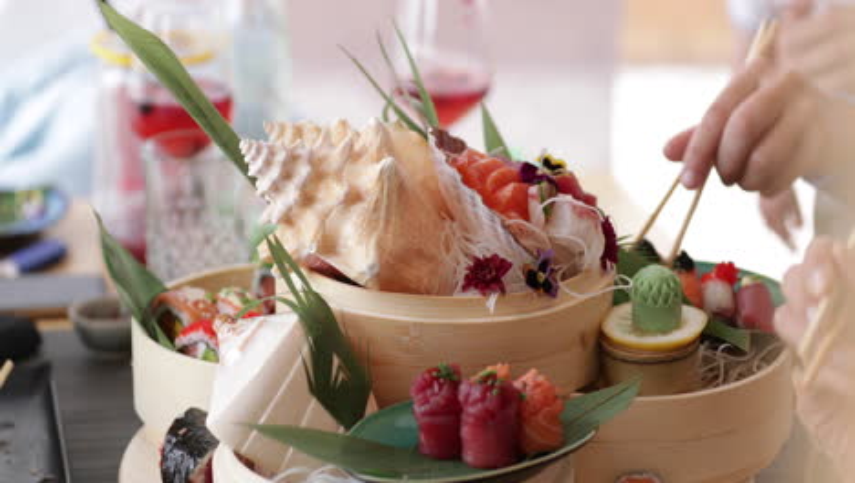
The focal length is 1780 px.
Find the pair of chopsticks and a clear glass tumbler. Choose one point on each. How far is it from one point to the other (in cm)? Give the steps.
Pair of chopsticks: pixel (751, 55), depth ≈ 141.7 cm
Clear glass tumbler: pixel (194, 205), depth ≈ 174.8 cm
Offset across the image ≈ 49.9 cm
Depth offset = 174.8 − 141.7 = 33.1 cm
Total distance = √(offset across the image² + depth offset²) = √(49.9² + 33.1²) = 59.9 cm
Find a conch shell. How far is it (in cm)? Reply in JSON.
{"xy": [357, 202], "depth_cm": 121.8}
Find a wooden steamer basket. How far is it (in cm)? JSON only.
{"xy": [472, 332], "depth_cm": 120.6}
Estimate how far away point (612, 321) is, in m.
1.28
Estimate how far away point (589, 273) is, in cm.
126.3
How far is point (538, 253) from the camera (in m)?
1.24
